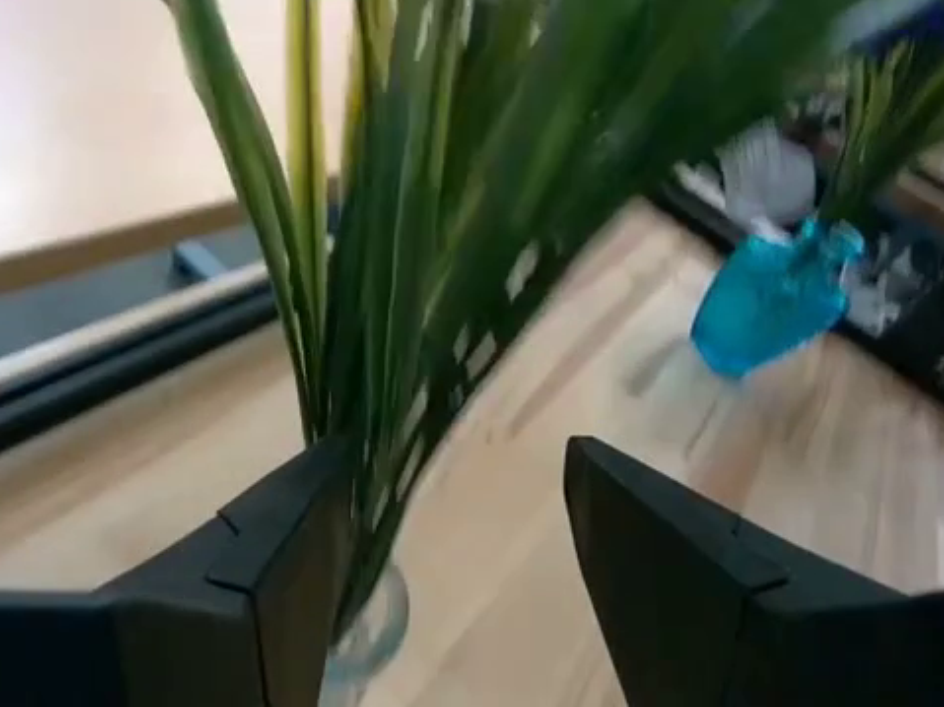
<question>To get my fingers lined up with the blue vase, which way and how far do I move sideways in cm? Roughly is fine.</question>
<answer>right: 25</answer>
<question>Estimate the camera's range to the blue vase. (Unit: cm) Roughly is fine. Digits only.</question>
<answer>46</answer>
